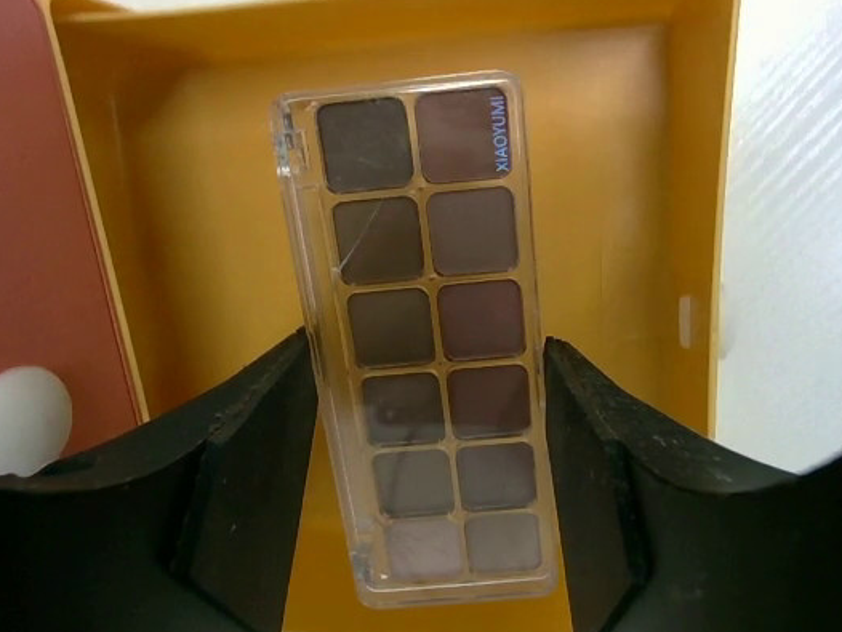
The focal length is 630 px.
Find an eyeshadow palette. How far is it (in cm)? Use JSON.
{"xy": [404, 175], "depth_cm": 13.1}
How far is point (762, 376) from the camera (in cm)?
20.6
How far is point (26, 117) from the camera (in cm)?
14.8
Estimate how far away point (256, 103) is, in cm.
21.5
